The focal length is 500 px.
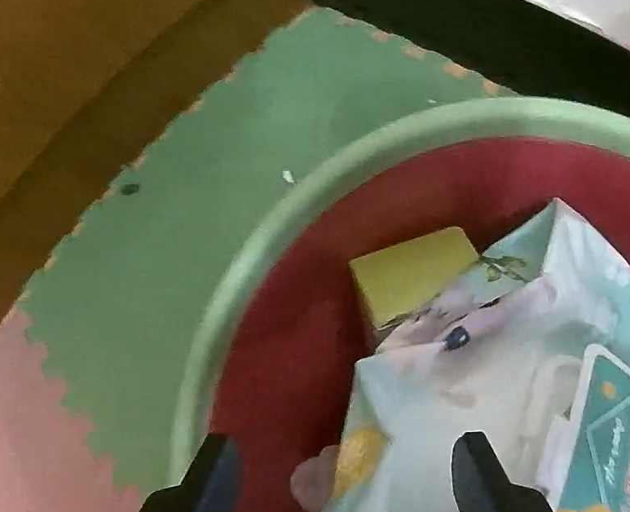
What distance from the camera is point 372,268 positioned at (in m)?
0.203

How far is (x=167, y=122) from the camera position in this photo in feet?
1.820

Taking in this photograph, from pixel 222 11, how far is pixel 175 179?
0.646ft

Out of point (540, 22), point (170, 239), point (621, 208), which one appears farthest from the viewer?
point (170, 239)

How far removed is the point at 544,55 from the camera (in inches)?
17.01

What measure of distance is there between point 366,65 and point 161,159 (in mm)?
240

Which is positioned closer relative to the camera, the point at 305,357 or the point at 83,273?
the point at 305,357

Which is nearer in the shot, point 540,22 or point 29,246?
point 540,22

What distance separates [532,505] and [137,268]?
18.03 inches

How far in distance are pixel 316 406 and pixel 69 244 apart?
420 millimetres

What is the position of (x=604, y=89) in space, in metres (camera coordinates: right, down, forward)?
(0.262, -0.162, 0.395)

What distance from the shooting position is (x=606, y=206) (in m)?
0.190

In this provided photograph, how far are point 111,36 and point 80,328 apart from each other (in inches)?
11.51

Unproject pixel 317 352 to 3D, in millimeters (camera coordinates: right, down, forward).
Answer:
(1, 41, 215)

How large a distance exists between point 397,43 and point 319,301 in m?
0.392

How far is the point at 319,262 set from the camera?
21.3 cm

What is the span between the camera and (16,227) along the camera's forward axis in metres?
0.479

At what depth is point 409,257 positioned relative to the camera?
0.666 feet

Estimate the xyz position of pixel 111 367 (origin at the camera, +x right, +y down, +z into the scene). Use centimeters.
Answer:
(-19.4, 10.0, 44.3)

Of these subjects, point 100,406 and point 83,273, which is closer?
point 100,406

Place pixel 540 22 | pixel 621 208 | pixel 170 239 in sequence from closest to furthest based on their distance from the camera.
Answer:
pixel 621 208 → pixel 540 22 → pixel 170 239

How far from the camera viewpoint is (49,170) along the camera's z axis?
1.567 feet

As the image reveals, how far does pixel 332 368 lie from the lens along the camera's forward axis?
219 millimetres
